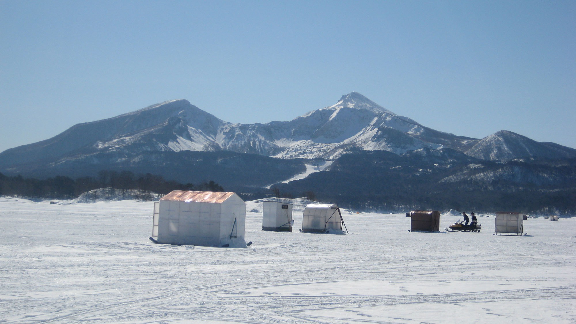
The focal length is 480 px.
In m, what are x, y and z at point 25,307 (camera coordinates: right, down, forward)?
(-5.38, 2.98, 9.83)

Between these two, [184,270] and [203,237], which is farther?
[203,237]

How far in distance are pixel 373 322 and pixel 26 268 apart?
10897 mm

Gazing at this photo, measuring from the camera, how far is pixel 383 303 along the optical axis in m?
11.3

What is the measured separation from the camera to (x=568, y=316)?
33.8 ft

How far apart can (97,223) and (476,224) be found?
32056 mm

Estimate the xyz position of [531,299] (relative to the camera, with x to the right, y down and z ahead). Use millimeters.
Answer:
(6145, 3471, 12133)

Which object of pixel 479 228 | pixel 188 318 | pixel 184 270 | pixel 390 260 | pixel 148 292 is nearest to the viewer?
pixel 188 318

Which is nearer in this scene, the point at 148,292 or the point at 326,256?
the point at 148,292

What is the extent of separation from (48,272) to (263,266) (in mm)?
6804

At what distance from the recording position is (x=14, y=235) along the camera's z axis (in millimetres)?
24891

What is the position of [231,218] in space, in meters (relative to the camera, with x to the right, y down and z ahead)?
(-2.89, 2.90, 24.55)

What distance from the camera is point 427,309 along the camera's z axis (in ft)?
35.2

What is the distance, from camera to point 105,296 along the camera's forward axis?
36.5 feet

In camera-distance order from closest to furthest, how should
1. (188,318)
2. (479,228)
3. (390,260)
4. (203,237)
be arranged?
(188,318) → (390,260) → (203,237) → (479,228)

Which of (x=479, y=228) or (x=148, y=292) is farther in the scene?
(x=479, y=228)

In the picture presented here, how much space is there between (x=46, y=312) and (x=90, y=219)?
3791 centimetres

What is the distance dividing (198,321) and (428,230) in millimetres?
35244

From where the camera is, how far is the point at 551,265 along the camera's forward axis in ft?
62.3

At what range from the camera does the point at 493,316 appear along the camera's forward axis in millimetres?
10289

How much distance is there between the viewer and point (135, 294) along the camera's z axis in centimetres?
1151

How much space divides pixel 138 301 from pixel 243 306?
2.35 metres

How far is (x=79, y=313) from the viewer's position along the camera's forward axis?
9.53m
